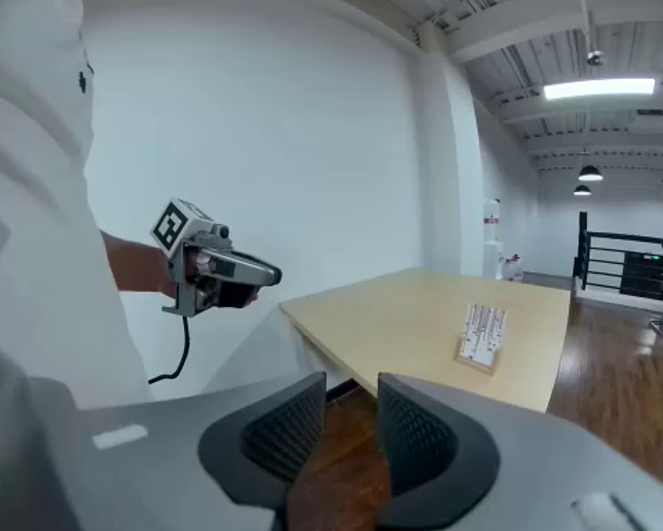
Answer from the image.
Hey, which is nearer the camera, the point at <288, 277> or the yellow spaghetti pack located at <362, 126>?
This image doesn't seem to have a yellow spaghetti pack in it.
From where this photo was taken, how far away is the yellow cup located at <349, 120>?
I can't find the yellow cup in this picture.
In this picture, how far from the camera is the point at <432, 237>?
Estimated at 1.526 m.
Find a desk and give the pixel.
<389, 310>
